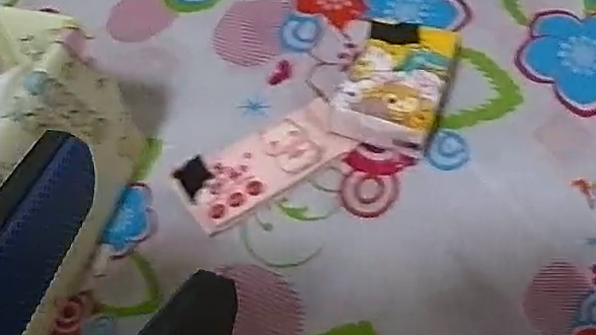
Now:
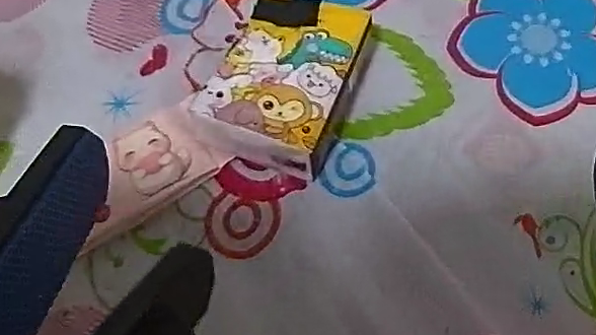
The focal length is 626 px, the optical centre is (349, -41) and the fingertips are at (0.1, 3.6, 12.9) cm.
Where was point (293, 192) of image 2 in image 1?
[407, 167]
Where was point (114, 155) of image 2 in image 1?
[260, 145]
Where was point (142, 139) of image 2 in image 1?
[283, 131]
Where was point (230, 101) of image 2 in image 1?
[361, 98]
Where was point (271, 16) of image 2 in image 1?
[383, 36]
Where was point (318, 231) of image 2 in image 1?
[429, 195]
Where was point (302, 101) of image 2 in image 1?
[417, 97]
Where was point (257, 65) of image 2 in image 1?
[377, 72]
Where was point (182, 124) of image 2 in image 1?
[316, 119]
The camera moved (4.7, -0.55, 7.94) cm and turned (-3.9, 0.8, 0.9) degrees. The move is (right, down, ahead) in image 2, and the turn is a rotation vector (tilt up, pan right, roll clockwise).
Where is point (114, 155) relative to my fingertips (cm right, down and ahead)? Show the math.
Same point in image 1: (260, 145)
Lens distortion: too large to triangulate
Depth by eye ≈ 23.0 cm
Right of the camera ≈ -9.4 cm
Down from the camera ≈ 7.9 cm
Offset = (right, down, depth) - fingertips = (-9.4, 7.9, 23.0) - (0.1, 3.6, 12.9) = (-9.5, 4.3, 10.1) cm
Is that point where the fingertips would close? no
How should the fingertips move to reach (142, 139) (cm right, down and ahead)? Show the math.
Same point in image 1: (283, 131)
Lens distortion: too large to triangulate
Depth by eye ≈ 23.7 cm
Right of the camera ≈ -8.4 cm
Down from the camera ≈ 7.3 cm
Offset = (right, down, depth) - fingertips = (-8.4, 7.3, 23.7) - (0.1, 3.6, 12.9) = (-8.5, 3.7, 10.8) cm
Is that point where the fingertips would close? no
